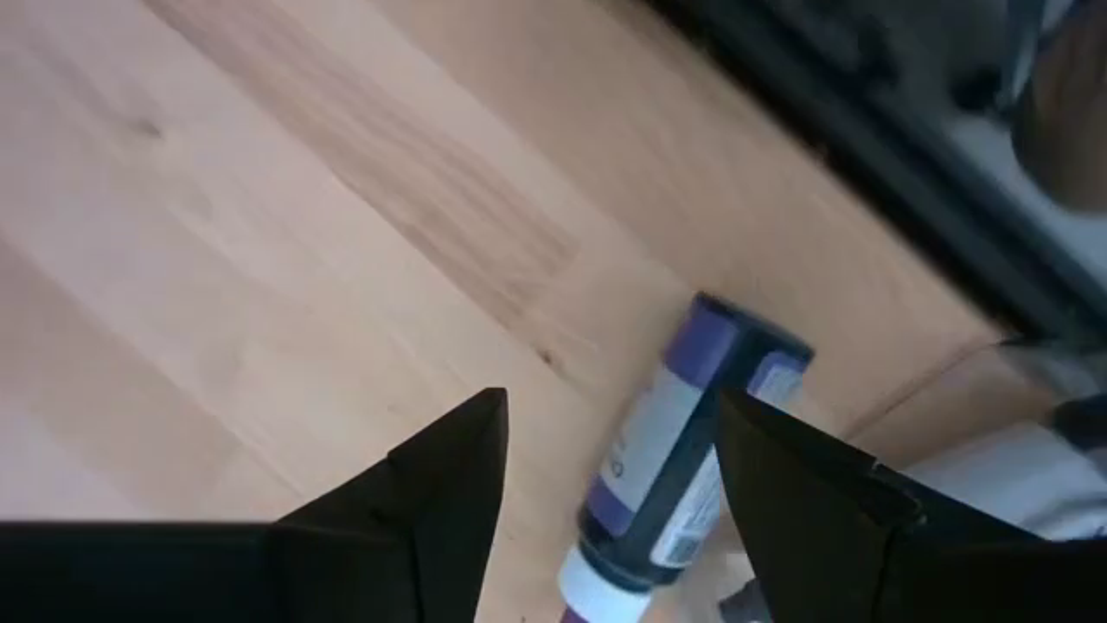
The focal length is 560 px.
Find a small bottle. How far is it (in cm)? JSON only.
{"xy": [647, 518], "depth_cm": 15.2}
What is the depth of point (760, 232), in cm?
17.2
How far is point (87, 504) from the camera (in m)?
0.207
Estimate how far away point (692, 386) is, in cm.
15.0
